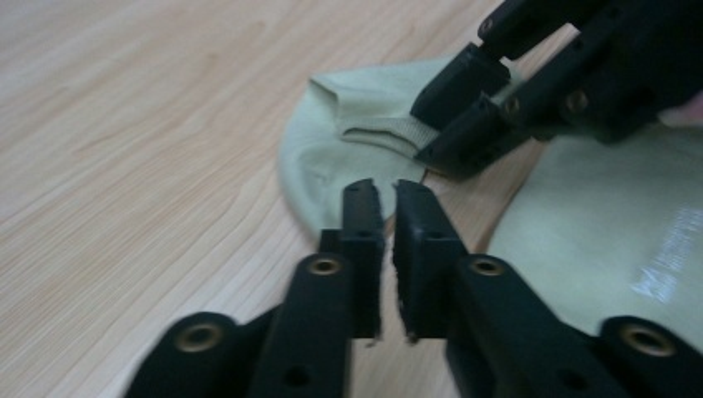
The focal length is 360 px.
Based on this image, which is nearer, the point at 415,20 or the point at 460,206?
the point at 460,206

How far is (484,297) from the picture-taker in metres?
0.062

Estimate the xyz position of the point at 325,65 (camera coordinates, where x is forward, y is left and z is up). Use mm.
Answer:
(221, 16, 82)

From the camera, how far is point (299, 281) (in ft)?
0.223

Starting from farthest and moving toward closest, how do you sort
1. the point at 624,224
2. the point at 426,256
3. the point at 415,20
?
the point at 415,20
the point at 624,224
the point at 426,256

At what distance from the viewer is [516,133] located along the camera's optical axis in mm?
128

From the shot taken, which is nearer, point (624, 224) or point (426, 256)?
point (426, 256)

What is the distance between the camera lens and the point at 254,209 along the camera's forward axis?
168 mm

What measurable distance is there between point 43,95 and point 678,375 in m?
0.310

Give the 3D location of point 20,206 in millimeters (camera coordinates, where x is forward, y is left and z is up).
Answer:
(179, 166, -4)

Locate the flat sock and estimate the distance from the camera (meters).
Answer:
(597,241), 0.147 meters

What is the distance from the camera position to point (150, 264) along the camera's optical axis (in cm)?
15.7

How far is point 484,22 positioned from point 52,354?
0.221 meters

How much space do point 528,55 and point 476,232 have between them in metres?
0.126

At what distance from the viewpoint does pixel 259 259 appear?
0.154 meters

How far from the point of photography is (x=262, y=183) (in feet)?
0.576

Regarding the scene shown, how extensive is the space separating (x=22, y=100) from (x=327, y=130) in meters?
0.200

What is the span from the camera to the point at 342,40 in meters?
0.233
